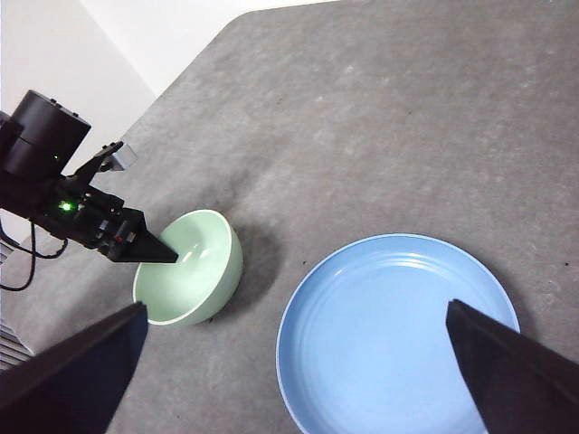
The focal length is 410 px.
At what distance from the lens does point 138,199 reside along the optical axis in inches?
25.88

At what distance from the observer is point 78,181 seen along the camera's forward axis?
41.6cm

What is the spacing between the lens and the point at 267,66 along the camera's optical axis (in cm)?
74.9

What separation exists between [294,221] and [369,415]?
0.231 meters

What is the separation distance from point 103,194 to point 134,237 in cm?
5.5

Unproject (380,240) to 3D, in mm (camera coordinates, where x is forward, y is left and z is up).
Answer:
(395, -81, -24)

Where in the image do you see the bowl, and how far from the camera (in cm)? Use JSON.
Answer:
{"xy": [195, 262], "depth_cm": 49.9}

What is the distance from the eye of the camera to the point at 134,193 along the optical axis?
0.674 m

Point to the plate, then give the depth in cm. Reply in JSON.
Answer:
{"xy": [398, 335], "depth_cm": 35.3}

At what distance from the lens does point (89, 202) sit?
0.421 m

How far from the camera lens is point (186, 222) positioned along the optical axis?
19.78 inches

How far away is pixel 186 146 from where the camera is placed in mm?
694

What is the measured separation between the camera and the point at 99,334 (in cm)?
9.9

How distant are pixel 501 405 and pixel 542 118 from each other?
0.422 m

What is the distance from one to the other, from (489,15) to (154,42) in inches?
35.74

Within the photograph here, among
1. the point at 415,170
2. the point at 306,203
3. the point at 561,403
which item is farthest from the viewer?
the point at 306,203

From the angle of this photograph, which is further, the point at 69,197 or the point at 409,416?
the point at 69,197

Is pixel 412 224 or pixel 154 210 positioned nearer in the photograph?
pixel 412 224

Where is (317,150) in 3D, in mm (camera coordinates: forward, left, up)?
(550, -29, 88)
